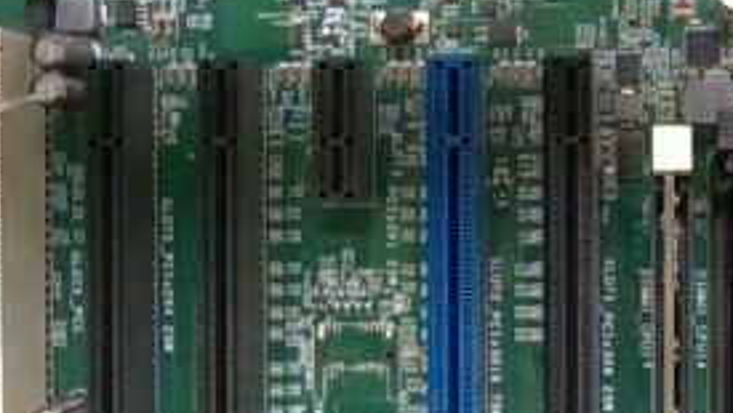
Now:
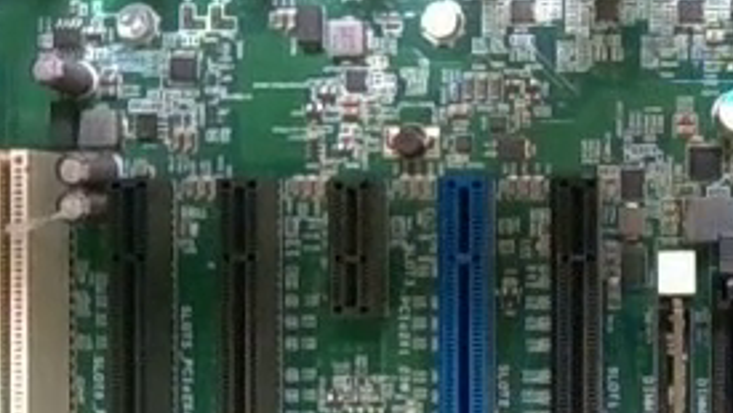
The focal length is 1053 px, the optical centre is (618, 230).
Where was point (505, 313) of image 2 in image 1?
[496, 203]
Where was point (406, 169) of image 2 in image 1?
[394, 55]
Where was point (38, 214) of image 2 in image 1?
[11, 96]
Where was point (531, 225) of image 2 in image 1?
[523, 112]
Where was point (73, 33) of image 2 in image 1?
out of view
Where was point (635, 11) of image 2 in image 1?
out of view
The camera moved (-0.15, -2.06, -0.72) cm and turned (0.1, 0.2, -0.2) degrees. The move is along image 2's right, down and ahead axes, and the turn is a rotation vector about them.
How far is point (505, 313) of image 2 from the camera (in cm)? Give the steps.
Match in image 1: (496, 203)
Lens distortion: small
Corrected for the turn = (496, 203) rotated by (-0.1, -0.2, 0.2) degrees = (492, 204)
Parallax in y = 204 − 313 = -109 px
Pixels from centre = 204 − 230 = -26 px
Depth = (focal length × move down − pixels from centre × move ahead) / parallax = (1053 × (-2.06) − (-26) × (-0.72)) / (-109) = (-2169.18 − 18.72) / (-109) = -2187.9 / (-109) = 20.1 cm
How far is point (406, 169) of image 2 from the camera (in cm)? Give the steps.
Match in image 1: (394, 55)
Lens distortion: small
Corrected for the turn = (394, 55) rotated by (-0.1, -0.2, 0.2) degrees = (391, 56)
Parallax in y = 56 − 169 = -113 px
Pixels from centre = 56 − 230 = -174 px
Depth = (focal length × move down − pixels from centre × move ahead) / parallax = (1053 × (-2.06) − (-174) × (-0.72)) / (-113) = (-2169.18 − 125.28) / (-113) = -2294.46 / (-113) = 20.3 cm
